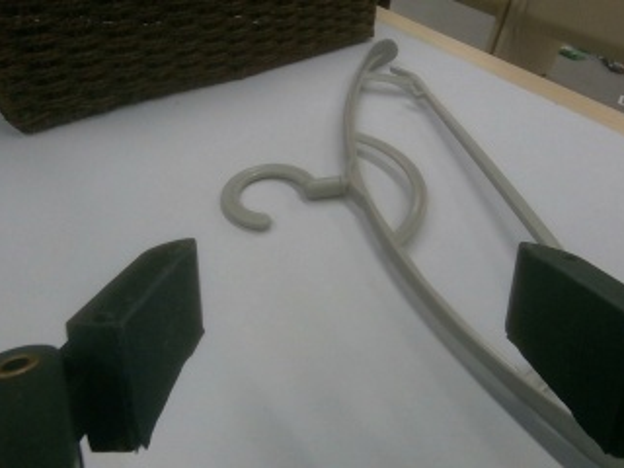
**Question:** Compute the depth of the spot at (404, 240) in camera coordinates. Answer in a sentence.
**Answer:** The range from the camera to the spot at (404, 240) is 258 mm.

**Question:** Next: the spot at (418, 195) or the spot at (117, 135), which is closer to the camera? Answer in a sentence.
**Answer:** Weighing the spot at (418, 195) against the spot at (117, 135) for camera distance, the nearer is the spot at (418, 195).

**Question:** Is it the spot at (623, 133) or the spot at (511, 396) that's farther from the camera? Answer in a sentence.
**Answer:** In terms of distance to the camera, between the spot at (623, 133) and the spot at (511, 396) the larger belongs to the spot at (623, 133).

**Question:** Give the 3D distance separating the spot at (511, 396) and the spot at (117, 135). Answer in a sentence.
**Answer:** distance from the spot at (511, 396) to the spot at (117, 135) is roughly 315 mm

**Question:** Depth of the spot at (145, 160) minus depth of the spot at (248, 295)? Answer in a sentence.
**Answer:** The spot at (145, 160) is more remote from the camera than the spot at (248, 295) by 77 mm.

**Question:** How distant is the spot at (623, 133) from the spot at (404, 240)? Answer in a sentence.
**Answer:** The spot at (404, 240) and the spot at (623, 133) are 315 mm apart.

